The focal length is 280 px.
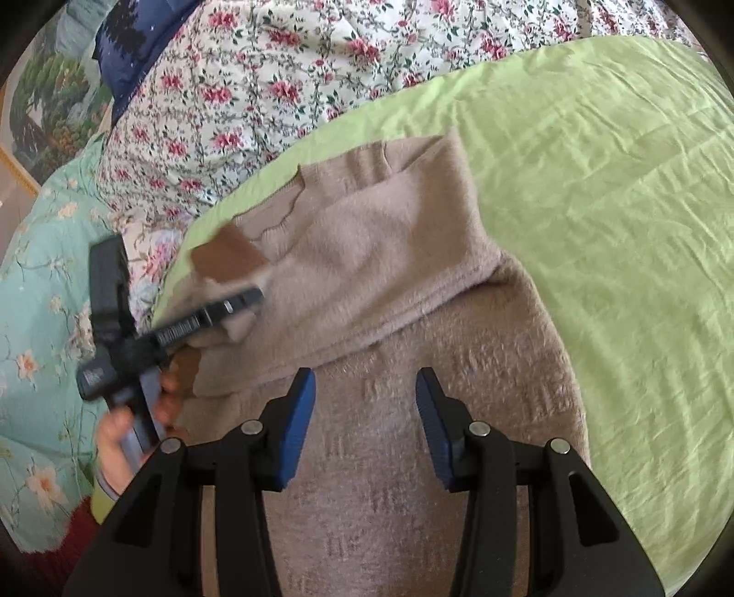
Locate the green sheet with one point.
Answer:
(597, 184)

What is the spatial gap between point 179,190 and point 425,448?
0.65 metres

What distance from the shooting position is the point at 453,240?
0.18 m

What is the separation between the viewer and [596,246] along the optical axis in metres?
0.12

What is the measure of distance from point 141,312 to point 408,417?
64.0 cm

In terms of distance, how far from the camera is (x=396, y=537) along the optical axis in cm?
11.6

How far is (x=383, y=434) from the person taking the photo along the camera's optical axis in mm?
155

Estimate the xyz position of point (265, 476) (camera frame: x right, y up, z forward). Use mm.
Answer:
(-26, -46, 63)

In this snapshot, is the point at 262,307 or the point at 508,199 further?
the point at 262,307

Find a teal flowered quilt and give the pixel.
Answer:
[41,322]

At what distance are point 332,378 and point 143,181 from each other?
0.65 metres

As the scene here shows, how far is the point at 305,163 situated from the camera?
371mm

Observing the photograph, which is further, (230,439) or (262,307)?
(262,307)

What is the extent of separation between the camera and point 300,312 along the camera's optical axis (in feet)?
0.80

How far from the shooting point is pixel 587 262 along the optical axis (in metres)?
0.12

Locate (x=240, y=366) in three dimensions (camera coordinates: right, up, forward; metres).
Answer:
(-0.121, -0.061, 0.254)

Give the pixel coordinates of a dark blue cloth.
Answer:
(133, 51)

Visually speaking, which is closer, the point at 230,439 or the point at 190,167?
the point at 230,439

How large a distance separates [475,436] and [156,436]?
22.4 centimetres

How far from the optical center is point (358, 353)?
0.19 meters
